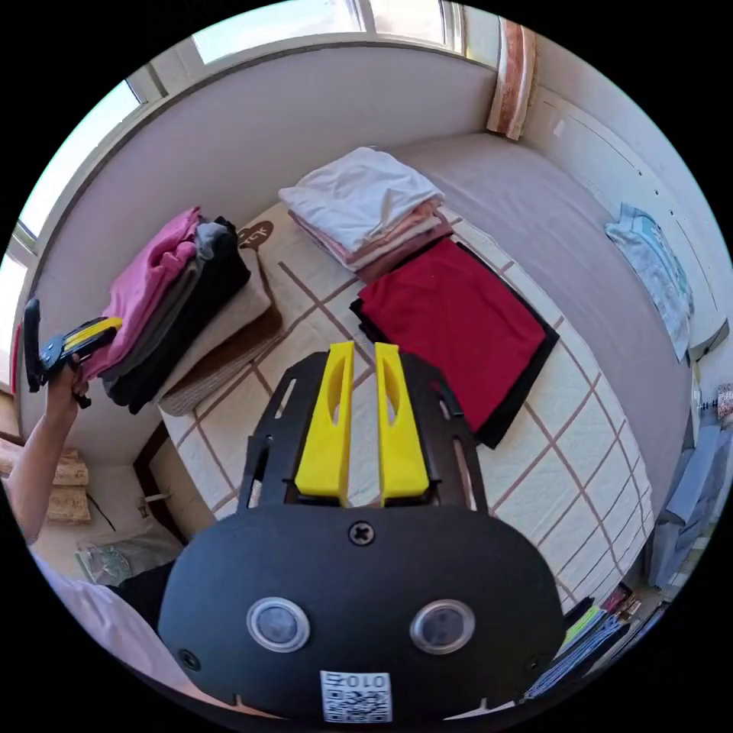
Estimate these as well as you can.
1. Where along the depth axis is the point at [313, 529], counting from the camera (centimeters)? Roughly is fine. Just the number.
4
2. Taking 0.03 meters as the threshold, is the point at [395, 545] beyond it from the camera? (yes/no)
yes
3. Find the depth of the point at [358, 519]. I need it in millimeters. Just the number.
47
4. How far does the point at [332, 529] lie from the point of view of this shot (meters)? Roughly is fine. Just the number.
0.05
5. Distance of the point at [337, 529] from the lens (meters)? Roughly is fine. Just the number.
0.05
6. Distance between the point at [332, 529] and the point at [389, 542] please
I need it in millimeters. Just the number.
15
